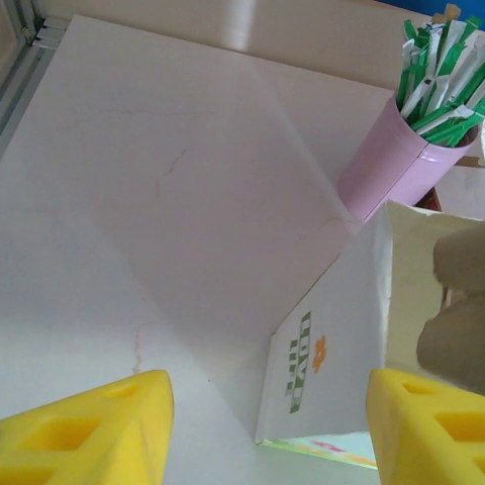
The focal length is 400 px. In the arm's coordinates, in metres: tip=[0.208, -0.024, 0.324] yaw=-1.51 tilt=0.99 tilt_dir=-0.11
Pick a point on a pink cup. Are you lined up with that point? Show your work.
Pink cup: at (396, 166)
Where the gripper would land if lowered vertically: (187, 450)
Gap right in the image ≈ 0.199 m
Gap up in the image ≈ 0.276 m
Image right, in the arm's axes = (cos(yaw), sin(yaw)) = (cos(-1.51), sin(-1.51)) = (0.061, -0.998)
Image up, in the arm's axes = (-sin(yaw), cos(yaw)) = (0.998, 0.061)
Move = gap right · image right + gap up · image up = 0.199 · (0.061, -0.998) + 0.276 · (0.998, 0.061) = (0.288, -0.182) m
Target = tip + move = (0.208, -0.024) + (0.288, -0.182) = (0.496, -0.206) m
Distance to move = √(0.288² + (-0.182)²) = 0.341 m
Lined up (within 0.02 m)? 0.341 ≥ 0.02, so no
